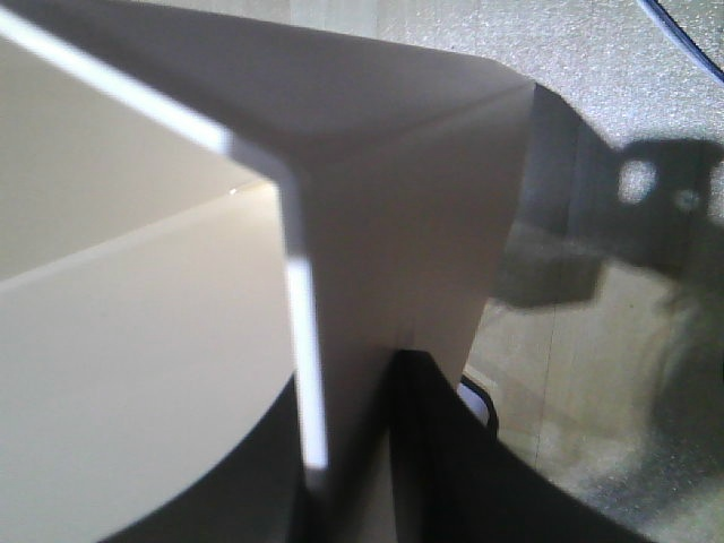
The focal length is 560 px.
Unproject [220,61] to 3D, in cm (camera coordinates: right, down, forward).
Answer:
(-2.6, -3.6, 10.4)

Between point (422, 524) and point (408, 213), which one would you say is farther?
point (408, 213)

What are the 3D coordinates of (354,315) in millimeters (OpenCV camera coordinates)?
(-1, 11, 100)

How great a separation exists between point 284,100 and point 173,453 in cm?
19.7

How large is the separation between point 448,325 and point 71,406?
20.4cm

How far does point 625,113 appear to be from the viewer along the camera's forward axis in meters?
0.59

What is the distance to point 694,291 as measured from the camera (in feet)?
1.92

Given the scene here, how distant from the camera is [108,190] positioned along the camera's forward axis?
0.37m

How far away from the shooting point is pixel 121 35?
0.311 feet

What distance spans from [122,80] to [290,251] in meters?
0.03

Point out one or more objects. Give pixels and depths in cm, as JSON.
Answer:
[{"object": "bin", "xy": [385, 226], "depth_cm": 10.9}]

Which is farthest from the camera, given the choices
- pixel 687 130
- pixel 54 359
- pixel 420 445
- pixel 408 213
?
pixel 687 130

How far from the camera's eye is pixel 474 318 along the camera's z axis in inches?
9.72

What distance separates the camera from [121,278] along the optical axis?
38.6 cm

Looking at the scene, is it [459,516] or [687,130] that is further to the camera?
[687,130]

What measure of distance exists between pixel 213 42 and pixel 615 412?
2.173 ft

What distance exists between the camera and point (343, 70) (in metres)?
0.14

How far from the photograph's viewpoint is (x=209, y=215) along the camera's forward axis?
42.0cm
